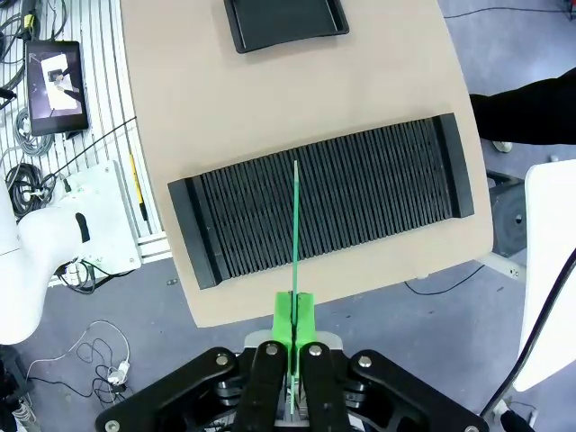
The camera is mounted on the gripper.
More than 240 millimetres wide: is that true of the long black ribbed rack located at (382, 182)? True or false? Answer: False.
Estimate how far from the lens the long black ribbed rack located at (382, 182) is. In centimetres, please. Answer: 50.9 centimetres.
